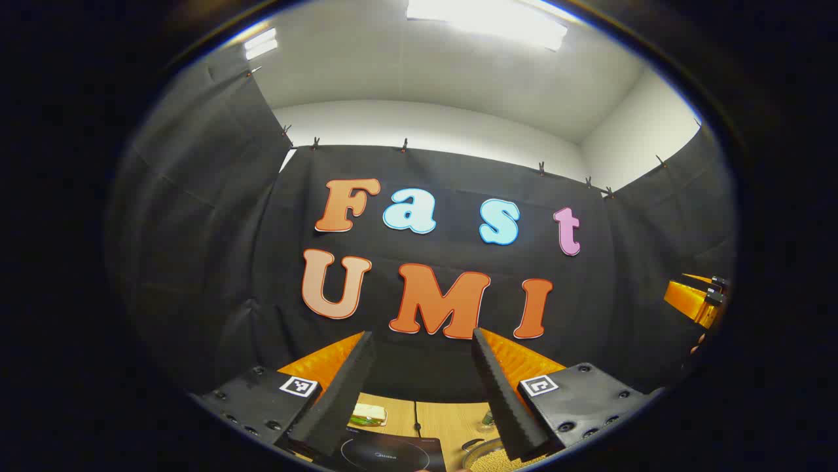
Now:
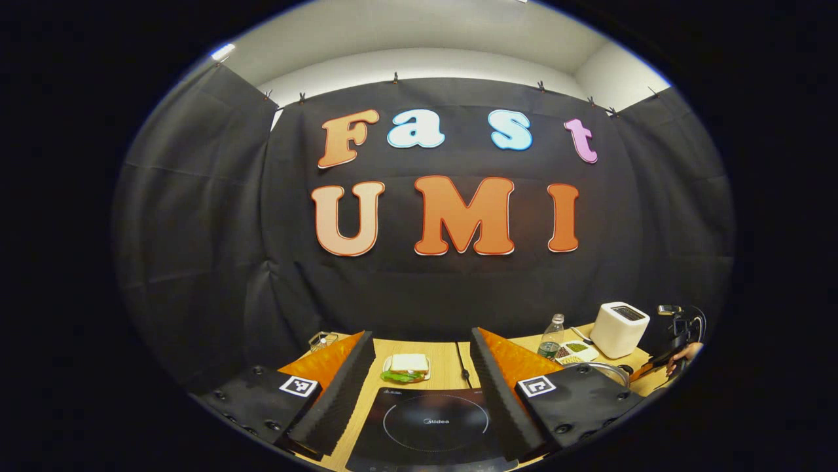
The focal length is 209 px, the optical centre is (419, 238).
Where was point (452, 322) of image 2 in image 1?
[412, 386]
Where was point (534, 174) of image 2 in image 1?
[512, 269]
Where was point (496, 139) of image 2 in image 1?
[483, 232]
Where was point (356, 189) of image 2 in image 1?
[345, 261]
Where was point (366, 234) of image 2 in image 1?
[347, 303]
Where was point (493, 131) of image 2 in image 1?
[483, 223]
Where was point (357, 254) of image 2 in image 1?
[336, 317]
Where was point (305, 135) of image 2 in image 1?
[309, 188]
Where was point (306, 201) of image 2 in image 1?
[298, 256]
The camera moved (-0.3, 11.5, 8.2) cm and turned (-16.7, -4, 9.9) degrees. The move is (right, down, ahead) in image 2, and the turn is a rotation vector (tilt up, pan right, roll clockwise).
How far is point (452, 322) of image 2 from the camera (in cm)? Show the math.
In image 1: (412, 386)
Lens distortion: too large to triangulate
Estimated depth ≈ 75.0 cm
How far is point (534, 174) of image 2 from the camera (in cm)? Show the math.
In image 1: (512, 269)
Lens distortion: too large to triangulate
Estimated depth ≈ 66.9 cm
